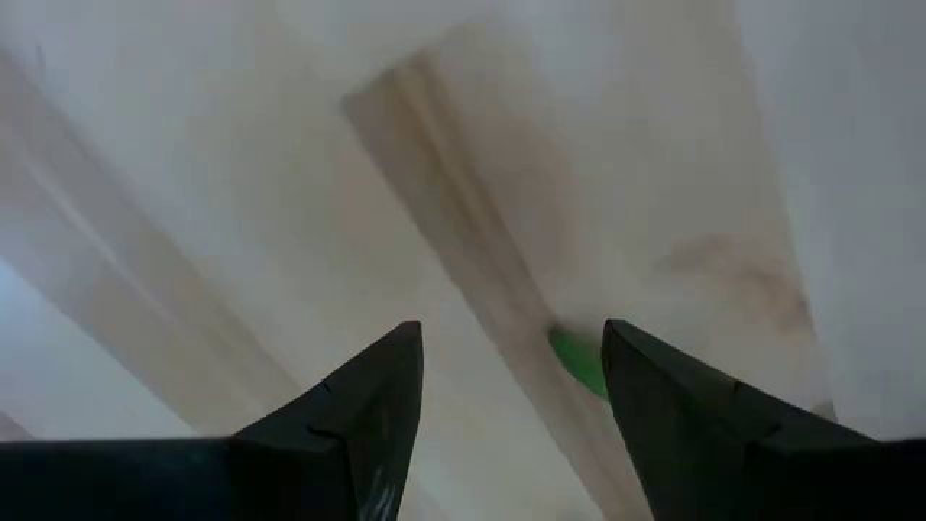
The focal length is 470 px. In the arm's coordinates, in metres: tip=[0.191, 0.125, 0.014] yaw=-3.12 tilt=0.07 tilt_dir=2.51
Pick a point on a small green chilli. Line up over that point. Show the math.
Small green chilli: pixel (580, 359)
Where the gripper would land: (504, 304)
Gap right in the picture ~ 0.023 m
Gap up in the picture ~ -0.019 m
Picture right, in the arm's axes = (cos(yaw), sin(yaw)) = (cos(-3.12), sin(-3.12)) = (-1.000, -0.022)
Picture up, in the arm's axes = (-sin(yaw), cos(yaw)) = (0.022, -1.000)
Move = gap right * picture right + gap up * picture up = 0.023 * (-1.000, -0.022) + (-0.019) * (0.022, -1.000) = (-0.023, 0.018) m
New position = tip + move = (0.191, 0.125) + (-0.023, 0.018) = (0.168, 0.143) m
Length of the move = sqrt((-0.023)**2 + 0.018**2) = 0.029 m
Lined up before the move (within 0.02 m)? 0.029 >= 0.02, so no
